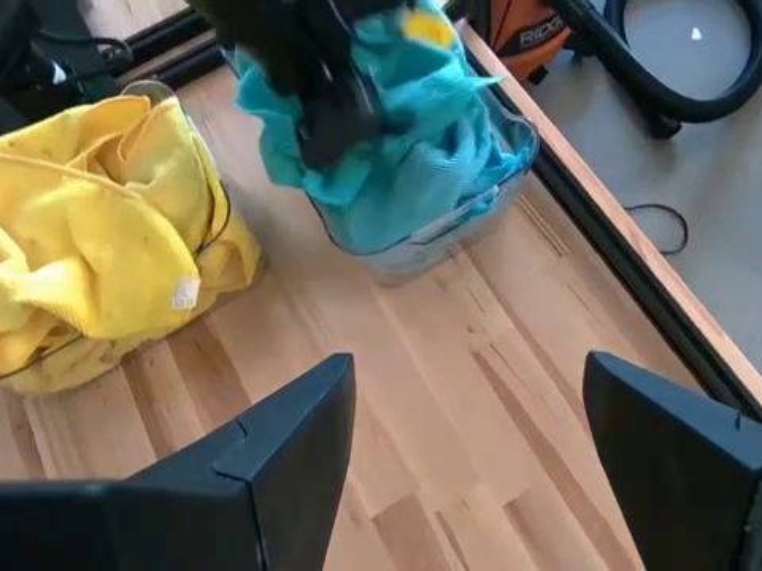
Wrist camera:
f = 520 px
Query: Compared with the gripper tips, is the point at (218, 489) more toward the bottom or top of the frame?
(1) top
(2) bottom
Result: (2)
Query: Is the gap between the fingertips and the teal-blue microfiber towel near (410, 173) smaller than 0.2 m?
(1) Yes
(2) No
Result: (2)
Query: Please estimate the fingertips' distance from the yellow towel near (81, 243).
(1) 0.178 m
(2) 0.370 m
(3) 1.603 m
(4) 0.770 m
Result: (2)
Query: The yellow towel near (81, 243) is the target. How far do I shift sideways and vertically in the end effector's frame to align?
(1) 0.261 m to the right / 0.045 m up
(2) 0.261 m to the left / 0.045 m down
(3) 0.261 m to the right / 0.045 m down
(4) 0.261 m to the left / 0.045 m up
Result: (2)
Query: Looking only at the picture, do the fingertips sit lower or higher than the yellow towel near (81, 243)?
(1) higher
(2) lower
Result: (2)
